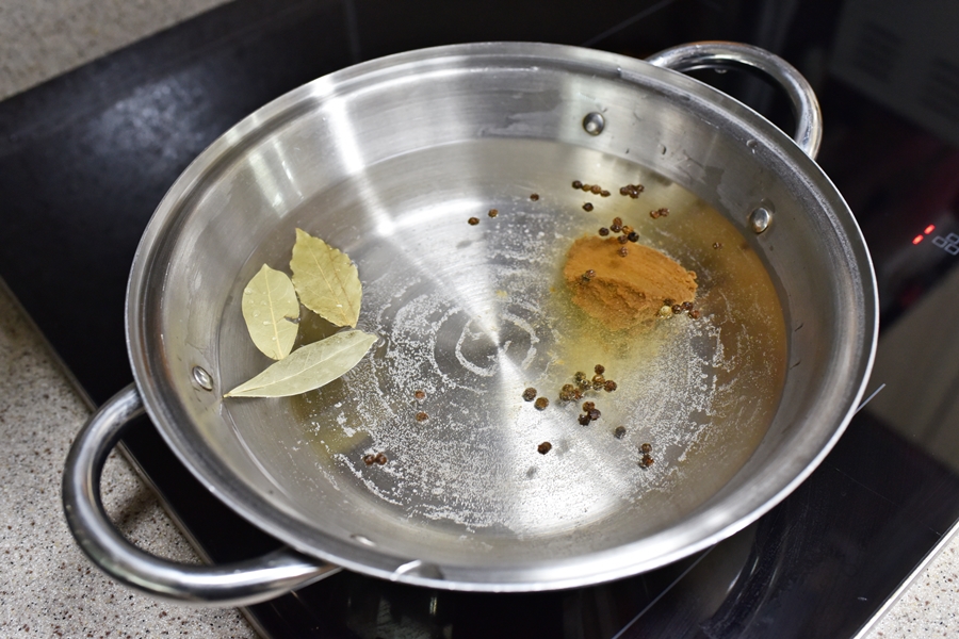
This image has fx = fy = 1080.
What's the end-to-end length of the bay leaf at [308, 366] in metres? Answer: 0.066 m
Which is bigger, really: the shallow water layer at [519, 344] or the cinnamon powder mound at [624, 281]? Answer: the shallow water layer
